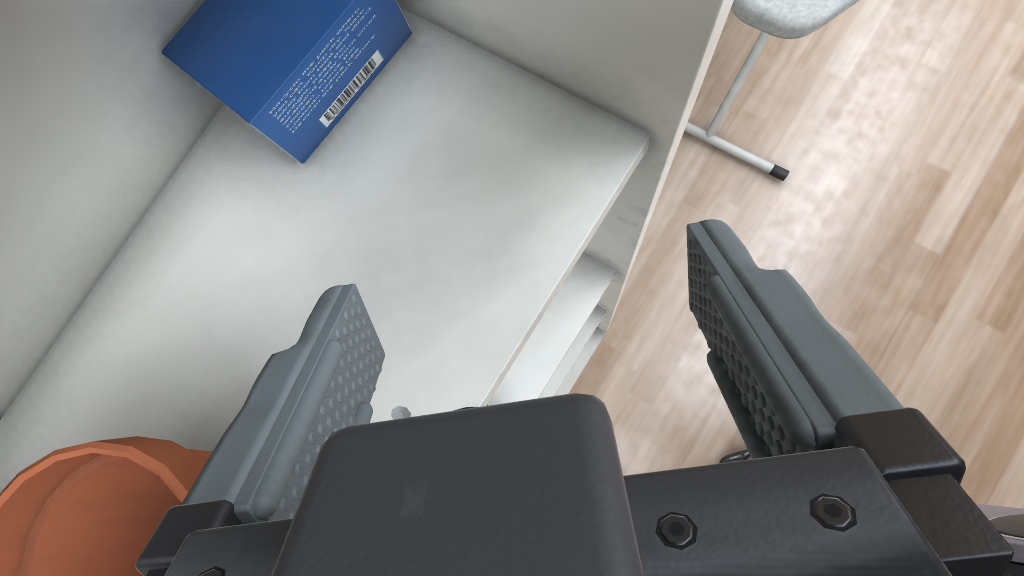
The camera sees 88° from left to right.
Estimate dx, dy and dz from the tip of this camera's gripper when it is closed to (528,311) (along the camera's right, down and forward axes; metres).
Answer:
(0.005, 0.010, 0.114)

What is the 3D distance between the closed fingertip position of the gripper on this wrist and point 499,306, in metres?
0.117

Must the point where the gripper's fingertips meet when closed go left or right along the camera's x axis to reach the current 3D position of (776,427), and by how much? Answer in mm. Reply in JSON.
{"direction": "right", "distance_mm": 45}

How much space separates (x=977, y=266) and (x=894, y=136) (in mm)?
369

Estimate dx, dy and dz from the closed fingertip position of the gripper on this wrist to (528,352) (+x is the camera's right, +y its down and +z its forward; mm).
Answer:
(15, 72, 455)

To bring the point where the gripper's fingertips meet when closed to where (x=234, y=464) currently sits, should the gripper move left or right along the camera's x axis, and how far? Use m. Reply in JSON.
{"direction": "left", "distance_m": 0.056}

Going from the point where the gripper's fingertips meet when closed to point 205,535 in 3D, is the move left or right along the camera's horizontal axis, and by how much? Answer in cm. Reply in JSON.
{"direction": "left", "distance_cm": 4.8}

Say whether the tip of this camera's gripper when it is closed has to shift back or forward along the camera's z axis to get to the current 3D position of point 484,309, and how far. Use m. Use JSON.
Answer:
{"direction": "forward", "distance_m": 0.117}

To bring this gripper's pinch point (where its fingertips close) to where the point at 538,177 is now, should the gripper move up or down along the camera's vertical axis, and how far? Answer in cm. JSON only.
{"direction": "up", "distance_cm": 6.1}

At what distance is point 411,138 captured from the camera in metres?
0.299

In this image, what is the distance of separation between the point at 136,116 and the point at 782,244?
1375 millimetres

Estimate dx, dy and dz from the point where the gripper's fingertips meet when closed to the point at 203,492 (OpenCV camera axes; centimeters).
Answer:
(-6.0, 3.6, -6.1)

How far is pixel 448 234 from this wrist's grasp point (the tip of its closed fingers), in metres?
0.136

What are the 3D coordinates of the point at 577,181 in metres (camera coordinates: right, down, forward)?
(0.035, -0.056, 0.281)

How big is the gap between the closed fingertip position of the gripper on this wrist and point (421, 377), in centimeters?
13.4

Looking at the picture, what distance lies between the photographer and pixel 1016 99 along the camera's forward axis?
1322mm

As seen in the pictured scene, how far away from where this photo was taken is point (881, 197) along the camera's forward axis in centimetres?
132.5

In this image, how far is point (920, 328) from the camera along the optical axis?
126.1cm

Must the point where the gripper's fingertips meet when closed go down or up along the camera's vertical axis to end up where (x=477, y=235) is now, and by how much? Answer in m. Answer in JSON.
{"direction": "up", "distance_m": 0.030}

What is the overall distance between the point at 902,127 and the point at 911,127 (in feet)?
0.068
